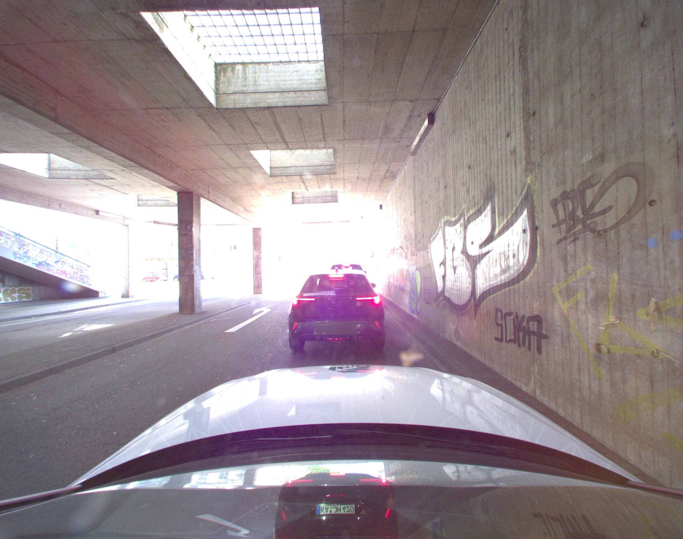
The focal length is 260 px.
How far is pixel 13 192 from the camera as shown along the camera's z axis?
10.2 meters

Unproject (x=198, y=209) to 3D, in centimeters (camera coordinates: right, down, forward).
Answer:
(-513, -199, 887)

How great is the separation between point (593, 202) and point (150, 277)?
183 feet

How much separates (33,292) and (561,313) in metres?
22.1

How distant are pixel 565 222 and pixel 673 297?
962 millimetres

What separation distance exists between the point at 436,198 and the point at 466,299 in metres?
2.42

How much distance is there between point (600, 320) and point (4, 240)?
1945cm

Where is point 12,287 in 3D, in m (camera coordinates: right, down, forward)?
(-16.90, 0.97, 12.94)

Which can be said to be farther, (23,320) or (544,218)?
(23,320)

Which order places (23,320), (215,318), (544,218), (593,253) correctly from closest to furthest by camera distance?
(593,253)
(544,218)
(215,318)
(23,320)

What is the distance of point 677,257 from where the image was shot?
158 centimetres

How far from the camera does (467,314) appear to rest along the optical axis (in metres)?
4.30

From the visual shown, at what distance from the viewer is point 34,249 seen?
40.6 feet

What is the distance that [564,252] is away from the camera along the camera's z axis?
2386 millimetres

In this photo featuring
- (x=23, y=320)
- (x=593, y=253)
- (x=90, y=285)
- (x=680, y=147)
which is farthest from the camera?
(x=90, y=285)

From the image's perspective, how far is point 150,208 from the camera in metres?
13.3

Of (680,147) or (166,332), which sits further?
(166,332)

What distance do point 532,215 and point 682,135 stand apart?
1.24 metres

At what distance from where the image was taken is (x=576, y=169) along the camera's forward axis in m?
2.25

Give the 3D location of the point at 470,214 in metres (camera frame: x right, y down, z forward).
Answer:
(2.00, -0.85, 4.10)

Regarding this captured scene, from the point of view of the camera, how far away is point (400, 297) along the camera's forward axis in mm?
9549

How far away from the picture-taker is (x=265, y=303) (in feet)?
38.5
